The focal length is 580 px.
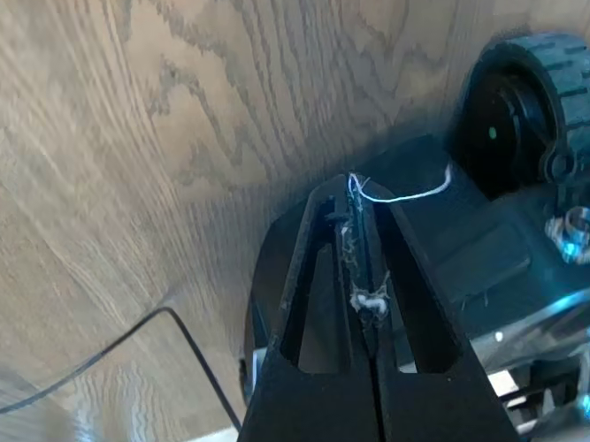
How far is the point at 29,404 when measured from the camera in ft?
2.580

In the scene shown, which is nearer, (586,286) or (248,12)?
(586,286)

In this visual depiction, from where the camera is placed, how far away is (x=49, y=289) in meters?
0.592

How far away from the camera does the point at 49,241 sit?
530 mm

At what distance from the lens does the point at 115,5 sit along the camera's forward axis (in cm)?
36.6

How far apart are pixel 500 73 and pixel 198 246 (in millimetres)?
340

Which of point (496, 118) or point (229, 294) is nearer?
point (496, 118)

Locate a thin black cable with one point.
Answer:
(4,409)

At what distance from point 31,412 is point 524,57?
0.778 m

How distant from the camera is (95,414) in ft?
2.900

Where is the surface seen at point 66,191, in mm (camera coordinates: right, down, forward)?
(-194, -25, 486)

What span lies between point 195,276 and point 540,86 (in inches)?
16.09

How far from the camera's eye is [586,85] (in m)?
0.423

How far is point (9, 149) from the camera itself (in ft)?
1.416

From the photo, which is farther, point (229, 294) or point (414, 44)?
point (229, 294)

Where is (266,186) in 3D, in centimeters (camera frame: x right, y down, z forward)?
(-2.8, -3.3, 56.4)

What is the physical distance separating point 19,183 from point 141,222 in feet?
0.394

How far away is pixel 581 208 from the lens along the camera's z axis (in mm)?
372
